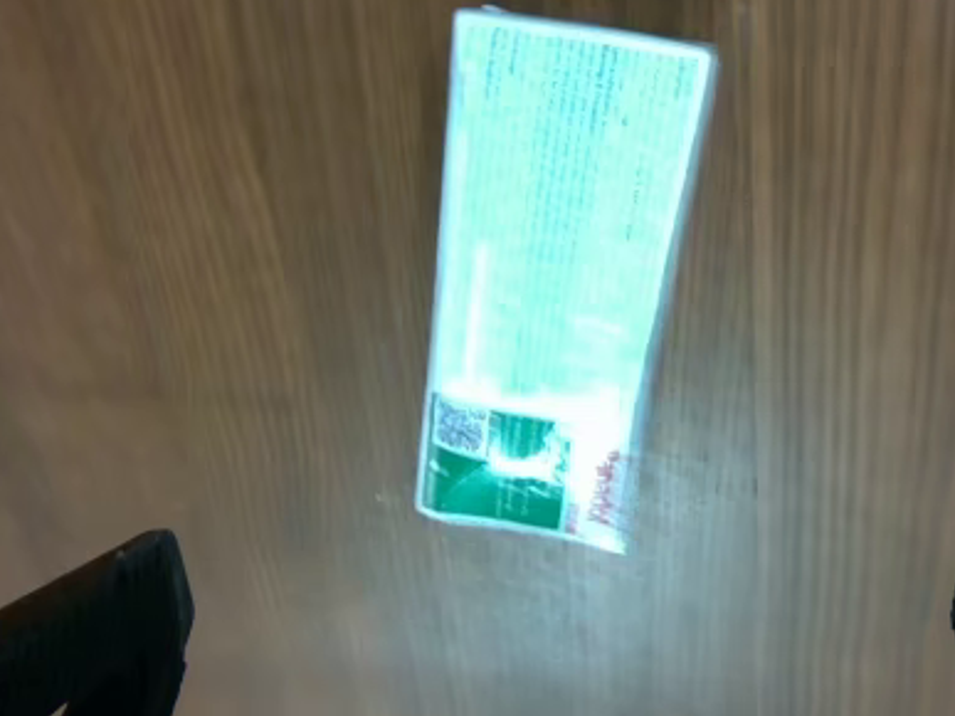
- sideways move needed to align with the white Panadol box at x=581, y=99?
- Left: 0.3 cm
- Find the depth of the white Panadol box at x=581, y=99.
A: 15.8 cm B: 28.1 cm C: 8.9 cm D: 50.1 cm
- A
